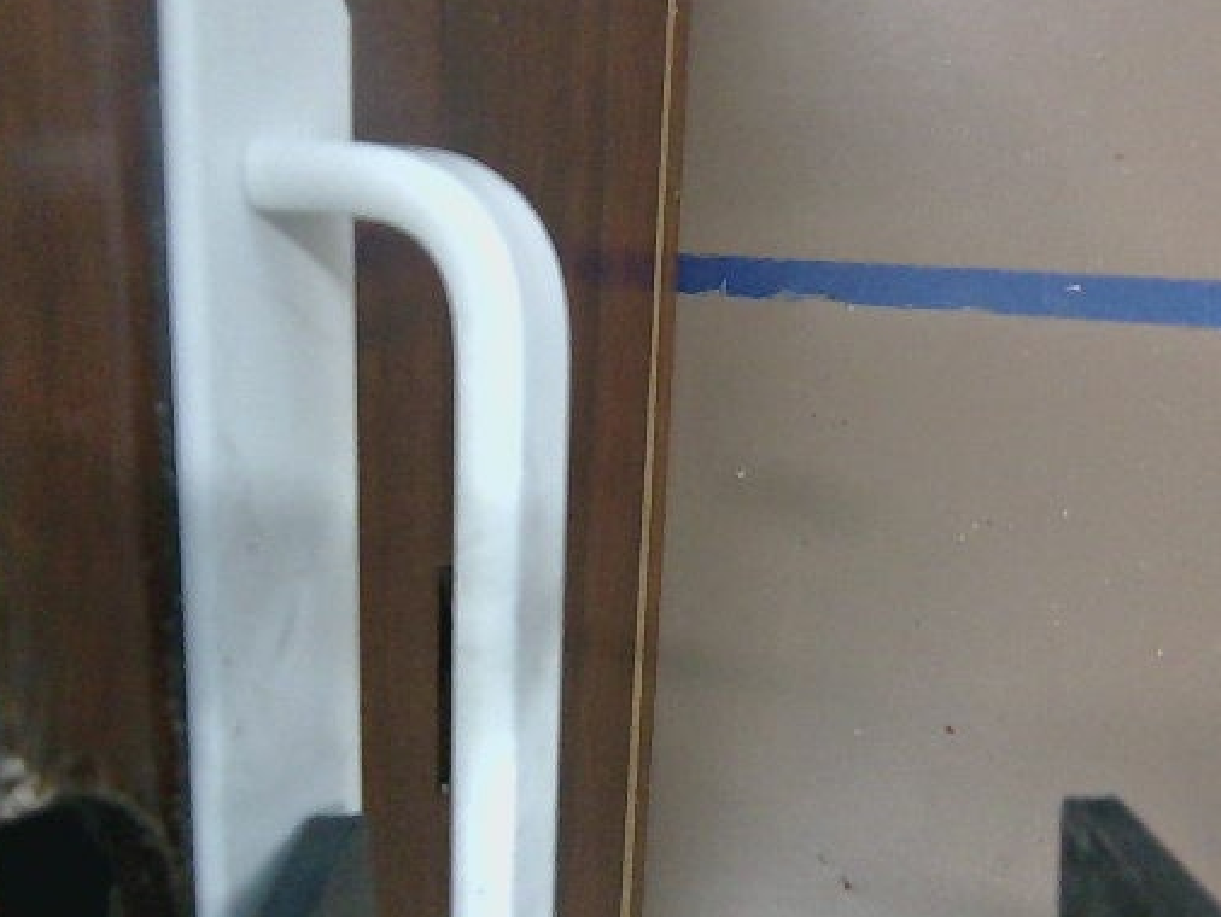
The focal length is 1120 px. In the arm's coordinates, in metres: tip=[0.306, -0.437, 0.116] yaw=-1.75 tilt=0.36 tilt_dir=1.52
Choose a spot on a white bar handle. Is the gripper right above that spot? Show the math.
White bar handle: pixel (505, 565)
Spot straight below the gripper: (849, 594)
Error right in the picture: about -0.008 m
Error up in the picture: about 0.050 m
Picture right, in the arm's axes = (cos(yaw), sin(yaw)) = (cos(-1.75), sin(-1.75)) = (-0.178, -0.984)
Picture up, in the arm's axes = (-sin(yaw), cos(yaw)) = (0.984, -0.178)
Move = error right * picture right + error up * picture up = -0.008 * (-0.178, -0.984) + 0.050 * (0.984, -0.178) = (0.051, -0.001) m
New position = tip + move = (0.306, -0.437) + (0.051, -0.001) = (0.357, -0.438) m
Length of the move = sqrt(0.051^2 + (-0.001)^2) = 0.051 m
Lined up (within 0.02 m)? 0.051 >= 0.02, so no
